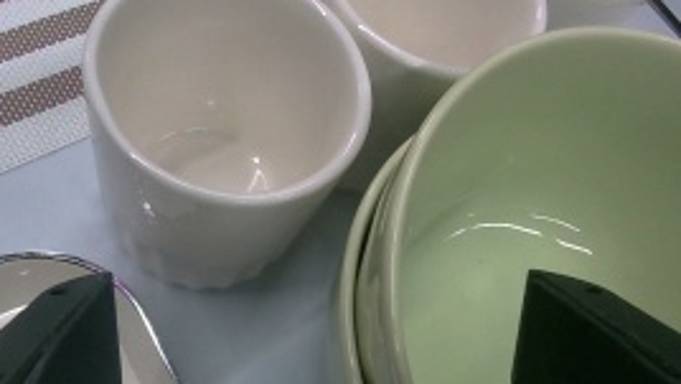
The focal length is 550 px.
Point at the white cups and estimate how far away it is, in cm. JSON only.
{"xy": [227, 130], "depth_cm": 17.9}
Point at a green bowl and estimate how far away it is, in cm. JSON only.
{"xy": [649, 217], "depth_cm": 14.7}
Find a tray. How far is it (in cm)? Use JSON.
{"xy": [146, 347], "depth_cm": 14.2}
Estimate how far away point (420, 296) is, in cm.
15.1
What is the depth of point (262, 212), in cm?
11.5
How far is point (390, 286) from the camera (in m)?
0.090
